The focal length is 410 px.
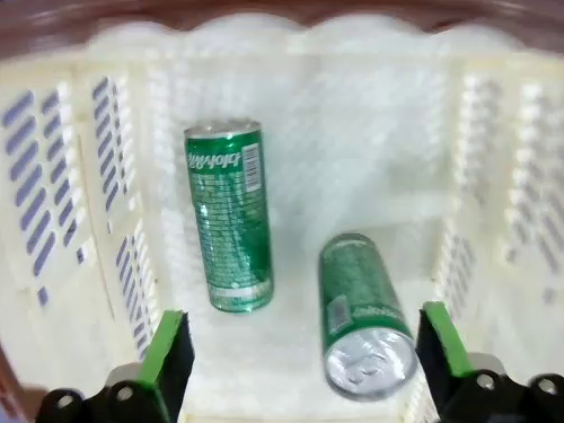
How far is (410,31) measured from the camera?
0.265 feet

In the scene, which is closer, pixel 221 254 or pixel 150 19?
pixel 150 19

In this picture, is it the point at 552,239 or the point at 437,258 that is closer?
the point at 552,239

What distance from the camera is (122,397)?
92 millimetres

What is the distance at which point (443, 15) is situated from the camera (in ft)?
0.249

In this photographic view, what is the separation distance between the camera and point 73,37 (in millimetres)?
81

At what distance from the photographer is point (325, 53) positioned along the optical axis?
0.266 meters

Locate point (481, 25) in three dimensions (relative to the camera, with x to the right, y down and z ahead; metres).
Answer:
(0.044, -0.041, 0.077)

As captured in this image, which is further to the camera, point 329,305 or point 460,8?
point 329,305

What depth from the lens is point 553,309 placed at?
0.494 feet

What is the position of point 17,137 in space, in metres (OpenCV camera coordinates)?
(-0.111, -0.030, 0.145)

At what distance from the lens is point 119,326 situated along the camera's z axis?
25.1 cm

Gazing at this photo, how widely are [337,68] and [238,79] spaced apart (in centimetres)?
6.9

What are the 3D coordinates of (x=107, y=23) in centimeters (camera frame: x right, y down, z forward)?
(-3.9, -4.2, 7.9)

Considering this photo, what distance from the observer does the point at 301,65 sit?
270 mm

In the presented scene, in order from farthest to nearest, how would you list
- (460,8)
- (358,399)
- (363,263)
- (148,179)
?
1. (148,179)
2. (363,263)
3. (358,399)
4. (460,8)

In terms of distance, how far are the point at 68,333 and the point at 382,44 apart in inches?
10.42

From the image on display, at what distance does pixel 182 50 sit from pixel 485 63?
0.204 metres

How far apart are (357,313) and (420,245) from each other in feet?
0.437

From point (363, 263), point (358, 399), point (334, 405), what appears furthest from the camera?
point (334, 405)

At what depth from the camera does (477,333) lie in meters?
0.231

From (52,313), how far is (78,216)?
56 millimetres

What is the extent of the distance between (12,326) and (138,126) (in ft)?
0.602
